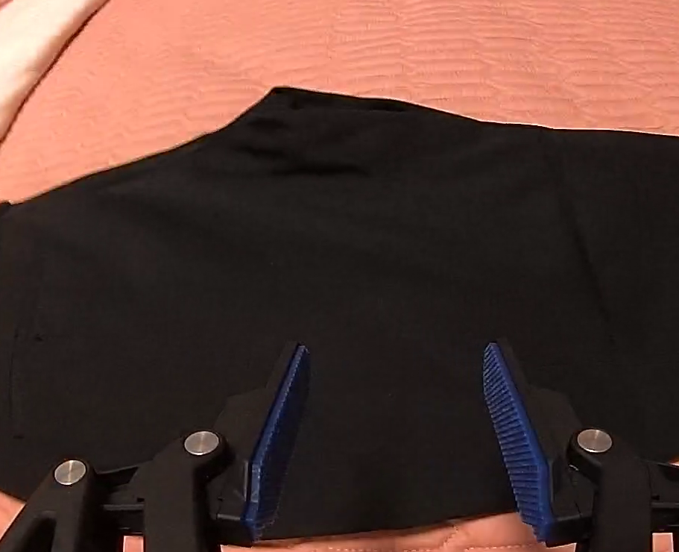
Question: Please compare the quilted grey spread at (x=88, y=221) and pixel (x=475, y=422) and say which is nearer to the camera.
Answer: Not in view

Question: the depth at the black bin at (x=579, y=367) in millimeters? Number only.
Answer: Not in frame

Question: From where this photo was taken, how far away is pixel (x=116, y=268) in millimeters? Number only.
Answer: 286

